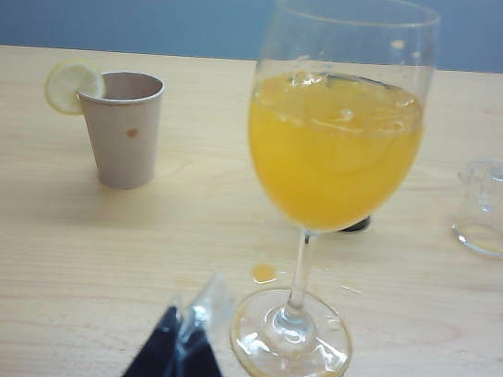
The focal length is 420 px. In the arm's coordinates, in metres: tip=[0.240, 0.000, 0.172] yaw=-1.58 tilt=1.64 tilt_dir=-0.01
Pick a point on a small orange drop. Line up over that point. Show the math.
Small orange drop: pixel (263, 274)
Going straight down, the gripper lands: below the image
Offset right in the image: about 0.041 m
Offset up in the image: about 0.178 m
Image right, in the arm's axes = (cos(yaw), sin(yaw)) = (cos(-1.58), sin(-1.58)) = (-0.009, -1.000)
Image up, in the arm's axes = (-sin(yaw), cos(yaw)) = (1.000, -0.009)
Move = offset right * image right + offset up * image up = 0.041 * (-0.009, -1.000) + 0.178 * (1.000, -0.009) = (0.178, -0.043) m
Target = tip + move = (0.240, 0.000) + (0.178, -0.043) = (0.418, -0.043) m
Length of the move = sqrt(0.178^2 + (-0.043)^2) = 0.183 m
Lined up before moving (within 0.02 m)? 0.183 >= 0.02, so no
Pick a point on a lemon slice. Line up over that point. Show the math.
Lemon slice: pixel (70, 87)
Going straight down, the gripper lands: below the image
Offset right in the image: about -0.117 m
Offset up in the image: about 0.271 m
Image right, in the arm's axes = (cos(yaw), sin(yaw)) = (cos(-1.58), sin(-1.58)) = (-0.009, -1.000)
Image up, in the arm's axes = (-sin(yaw), cos(yaw)) = (1.000, -0.009)
Move = offset right * image right + offset up * image up = -0.117 * (-0.009, -1.000) + 0.271 * (1.000, -0.009) = (0.272, 0.115) m
Target = tip + move = (0.240, 0.000) + (0.272, 0.115) = (0.512, 0.115) m
Length of the move = sqrt(0.272^2 + 0.115^2) = 0.295 m
Lined up before moving (within 0.02 m)? 0.295 >= 0.02, so no
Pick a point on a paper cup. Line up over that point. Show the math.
Paper cup: pixel (126, 127)
Going straight down, the gripper lands: below the image
Offset right in the image: about -0.073 m
Offset up in the image: about 0.267 m
Image right, in the arm's axes = (cos(yaw), sin(yaw)) = (cos(-1.58), sin(-1.58)) = (-0.009, -1.000)
Image up, in the arm's axes = (-sin(yaw), cos(yaw)) = (1.000, -0.009)
Move = offset right * image right + offset up * image up = -0.073 * (-0.009, -1.000) + 0.267 * (1.000, -0.009) = (0.268, 0.071) m
Target = tip + move = (0.240, 0.000) + (0.268, 0.071) = (0.508, 0.071) m
Length of the move = sqrt(0.268^2 + 0.071^2) = 0.277 m
Lined up before moving (within 0.02 m)? 0.277 >= 0.02, so no
